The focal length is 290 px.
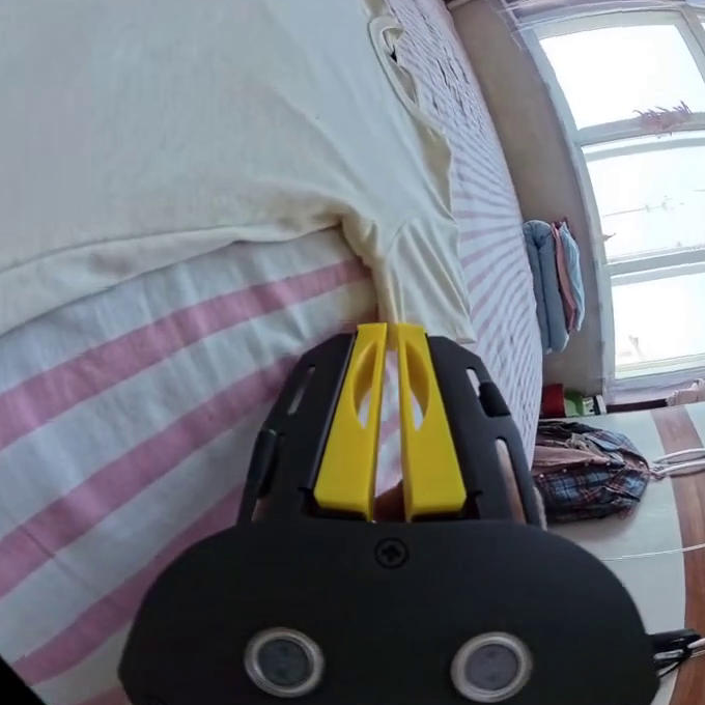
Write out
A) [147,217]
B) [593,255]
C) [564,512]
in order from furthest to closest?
[593,255]
[564,512]
[147,217]

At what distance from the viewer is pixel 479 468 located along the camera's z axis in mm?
64

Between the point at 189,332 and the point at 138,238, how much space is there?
4.9 centimetres

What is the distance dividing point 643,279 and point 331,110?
8.108ft

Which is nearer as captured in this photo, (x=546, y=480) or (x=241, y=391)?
(x=241, y=391)

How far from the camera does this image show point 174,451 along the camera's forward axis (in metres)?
0.115

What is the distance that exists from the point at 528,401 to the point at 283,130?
0.916 m

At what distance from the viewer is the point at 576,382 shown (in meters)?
1.844

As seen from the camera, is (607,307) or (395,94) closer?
(395,94)

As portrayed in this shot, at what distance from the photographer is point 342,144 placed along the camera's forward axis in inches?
8.30

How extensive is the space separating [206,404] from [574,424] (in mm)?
1883

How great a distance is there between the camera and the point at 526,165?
1402 millimetres

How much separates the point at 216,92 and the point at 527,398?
94.1 centimetres

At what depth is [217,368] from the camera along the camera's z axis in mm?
138

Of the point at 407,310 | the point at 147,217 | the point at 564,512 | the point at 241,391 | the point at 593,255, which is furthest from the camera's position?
the point at 593,255

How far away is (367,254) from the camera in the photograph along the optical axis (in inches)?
8.48

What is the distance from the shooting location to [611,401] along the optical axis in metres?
1.705

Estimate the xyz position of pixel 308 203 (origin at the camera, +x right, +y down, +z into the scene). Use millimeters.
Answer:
(-30, -93, 170)

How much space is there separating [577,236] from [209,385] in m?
2.150

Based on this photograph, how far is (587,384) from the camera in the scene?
180.8cm

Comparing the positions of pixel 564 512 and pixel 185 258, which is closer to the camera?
pixel 185 258

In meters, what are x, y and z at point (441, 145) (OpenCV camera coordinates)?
(0.130, -0.320, 0.365)

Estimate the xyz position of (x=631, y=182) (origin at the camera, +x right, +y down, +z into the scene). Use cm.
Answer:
(192.6, -116.8, 118.6)
